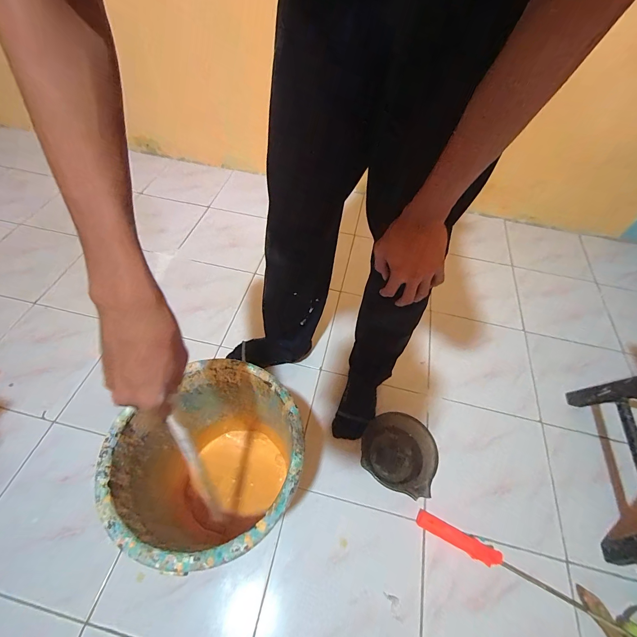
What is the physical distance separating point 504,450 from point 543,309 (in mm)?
561

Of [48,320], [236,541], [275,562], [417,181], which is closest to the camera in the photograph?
[236,541]

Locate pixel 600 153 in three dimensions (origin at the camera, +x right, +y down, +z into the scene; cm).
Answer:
(97.3, -57.1, 109.3)

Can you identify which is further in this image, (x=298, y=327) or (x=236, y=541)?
(x=298, y=327)

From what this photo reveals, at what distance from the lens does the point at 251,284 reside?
106.1 cm

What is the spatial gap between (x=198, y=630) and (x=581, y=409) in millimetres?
1041

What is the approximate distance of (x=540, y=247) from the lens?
129.0 centimetres

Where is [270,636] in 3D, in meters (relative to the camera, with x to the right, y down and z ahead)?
(-0.086, 0.574, 0.570)

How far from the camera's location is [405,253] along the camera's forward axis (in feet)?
1.471

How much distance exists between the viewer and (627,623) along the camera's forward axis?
59.8cm

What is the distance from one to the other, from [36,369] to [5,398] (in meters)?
0.091

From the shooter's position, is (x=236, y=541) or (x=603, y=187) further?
(x=603, y=187)

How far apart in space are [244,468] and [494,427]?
0.658 meters

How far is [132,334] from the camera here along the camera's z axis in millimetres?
269

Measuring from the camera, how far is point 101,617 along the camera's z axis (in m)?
0.576

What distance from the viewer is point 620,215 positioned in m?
1.155

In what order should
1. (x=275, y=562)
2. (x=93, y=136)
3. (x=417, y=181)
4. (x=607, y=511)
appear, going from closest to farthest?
(x=93, y=136)
(x=417, y=181)
(x=275, y=562)
(x=607, y=511)

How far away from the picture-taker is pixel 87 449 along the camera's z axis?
74.7 cm

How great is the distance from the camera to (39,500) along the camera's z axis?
2.205ft

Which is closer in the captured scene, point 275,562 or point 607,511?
point 275,562

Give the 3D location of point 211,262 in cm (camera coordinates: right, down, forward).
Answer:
(-38.1, -20.1, 112.8)

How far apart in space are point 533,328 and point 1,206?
6.374 feet

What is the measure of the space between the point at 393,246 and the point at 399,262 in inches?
1.01
